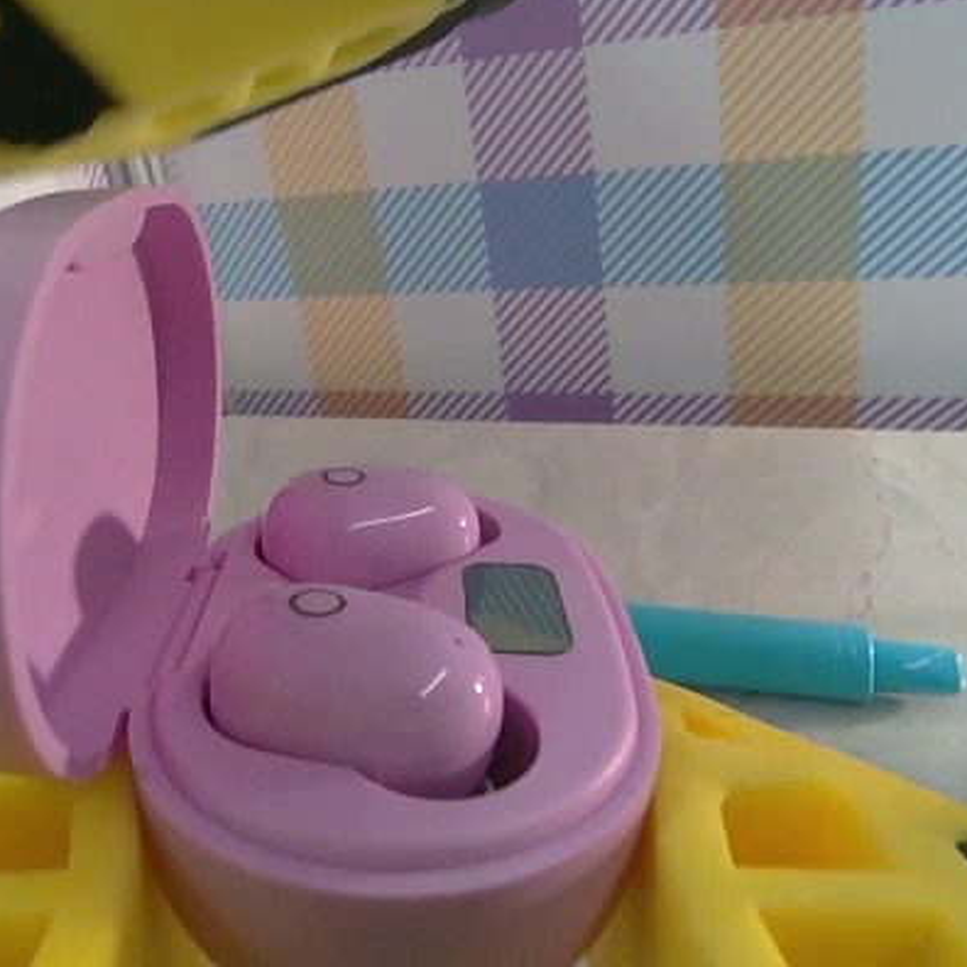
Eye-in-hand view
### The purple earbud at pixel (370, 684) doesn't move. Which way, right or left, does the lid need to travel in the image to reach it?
Right.

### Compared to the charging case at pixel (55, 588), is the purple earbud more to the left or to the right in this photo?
Right.

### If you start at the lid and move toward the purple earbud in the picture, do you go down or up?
Down.

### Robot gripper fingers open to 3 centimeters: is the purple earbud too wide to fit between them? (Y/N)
N.

